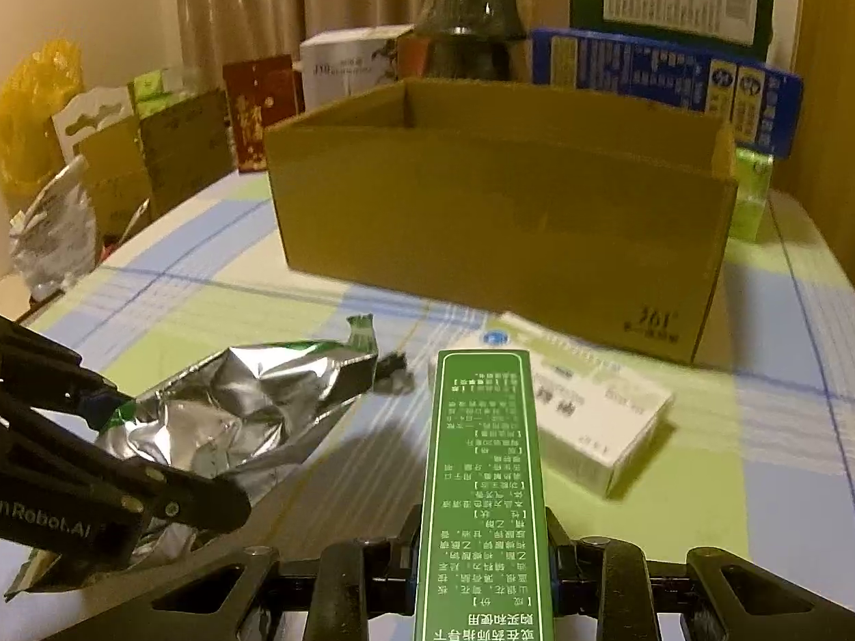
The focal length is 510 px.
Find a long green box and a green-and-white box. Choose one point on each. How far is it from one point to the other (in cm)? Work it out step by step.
Long green box: at (483, 568), depth ≈ 9.8 cm
Green-and-white box: at (597, 414), depth ≈ 25.3 cm
Difference in the image plane ≈ 6.3 cm
Depth difference = 25.3 - 9.8 = 15.5 cm
Straight-line distance = sqrt(difference in the image plane^2 + depth difference^2) = sqrt(6.3^2 + 15.5^2) = 16.7 cm
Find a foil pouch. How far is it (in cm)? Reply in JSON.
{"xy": [244, 414], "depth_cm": 17.1}
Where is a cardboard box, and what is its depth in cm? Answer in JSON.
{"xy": [571, 211], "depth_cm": 28.2}
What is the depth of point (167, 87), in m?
1.071
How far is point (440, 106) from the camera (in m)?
0.468
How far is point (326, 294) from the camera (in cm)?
38.5
